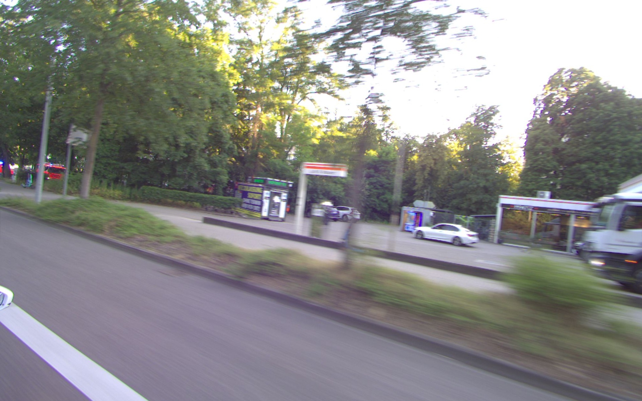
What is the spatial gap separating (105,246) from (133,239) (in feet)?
2.28

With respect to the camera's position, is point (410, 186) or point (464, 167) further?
point (410, 186)

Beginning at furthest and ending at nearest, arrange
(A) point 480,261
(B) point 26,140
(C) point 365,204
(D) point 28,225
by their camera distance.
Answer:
(C) point 365,204 > (B) point 26,140 > (A) point 480,261 > (D) point 28,225

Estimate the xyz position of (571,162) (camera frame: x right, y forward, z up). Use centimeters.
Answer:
(2809, 3727, 514)

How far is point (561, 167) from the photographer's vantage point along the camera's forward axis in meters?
45.7

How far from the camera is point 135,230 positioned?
9.14 m

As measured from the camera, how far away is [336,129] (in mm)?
6071

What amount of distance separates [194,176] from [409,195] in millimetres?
37849

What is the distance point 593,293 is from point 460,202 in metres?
42.6

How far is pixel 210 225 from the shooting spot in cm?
1453

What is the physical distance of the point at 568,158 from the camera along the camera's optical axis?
123 ft

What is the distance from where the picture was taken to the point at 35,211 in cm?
1159

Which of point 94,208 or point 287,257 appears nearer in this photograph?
point 287,257

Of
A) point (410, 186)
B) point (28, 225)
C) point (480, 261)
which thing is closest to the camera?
point (28, 225)

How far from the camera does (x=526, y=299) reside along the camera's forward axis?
4788 millimetres

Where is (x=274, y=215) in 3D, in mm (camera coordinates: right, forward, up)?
(-4049, 27547, -484)

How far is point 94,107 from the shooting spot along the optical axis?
11429 mm

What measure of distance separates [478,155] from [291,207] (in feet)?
84.0

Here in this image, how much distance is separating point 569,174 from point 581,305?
41.8 m

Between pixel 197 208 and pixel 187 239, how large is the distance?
21.0 m

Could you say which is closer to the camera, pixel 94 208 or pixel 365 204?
pixel 94 208

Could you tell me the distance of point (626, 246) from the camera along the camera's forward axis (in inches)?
407

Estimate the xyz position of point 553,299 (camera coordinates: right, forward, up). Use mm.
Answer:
(3288, 4697, -1235)
